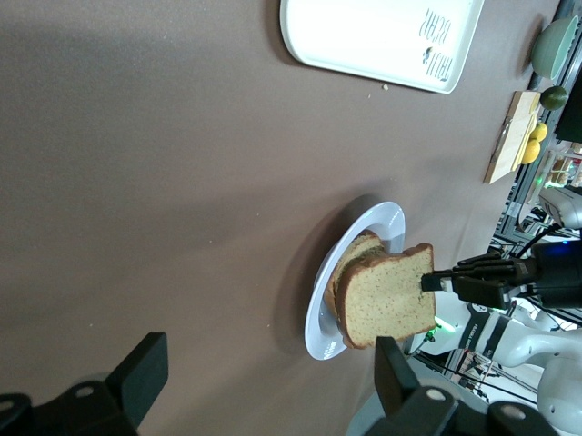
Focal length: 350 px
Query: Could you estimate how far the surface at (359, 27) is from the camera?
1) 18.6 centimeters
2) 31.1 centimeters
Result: 2) 31.1 centimeters
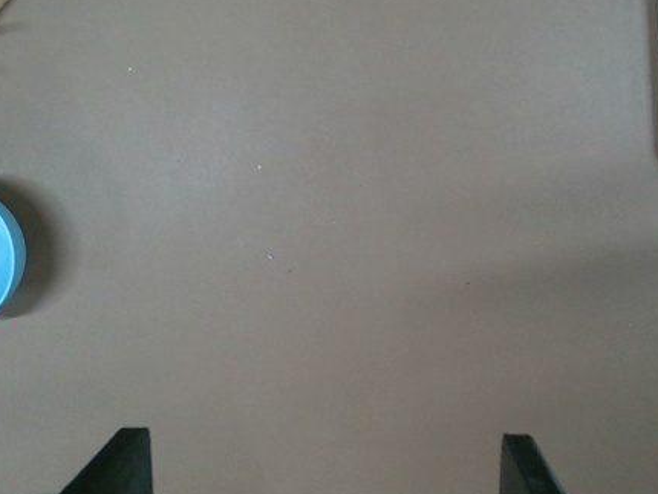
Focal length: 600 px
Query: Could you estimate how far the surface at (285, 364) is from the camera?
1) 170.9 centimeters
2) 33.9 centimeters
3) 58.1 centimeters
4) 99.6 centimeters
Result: 3) 58.1 centimeters
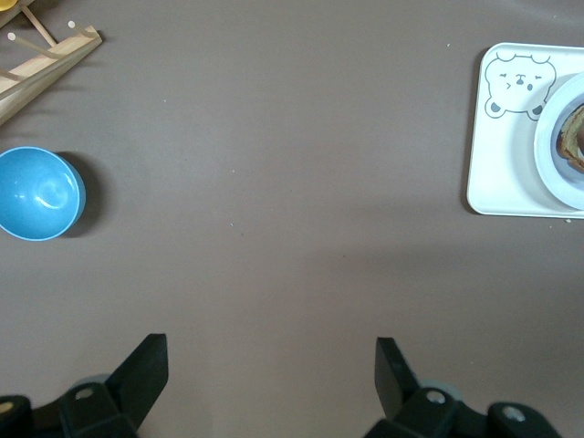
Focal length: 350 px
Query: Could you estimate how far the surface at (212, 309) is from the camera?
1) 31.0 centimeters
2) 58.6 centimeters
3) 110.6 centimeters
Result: 2) 58.6 centimeters
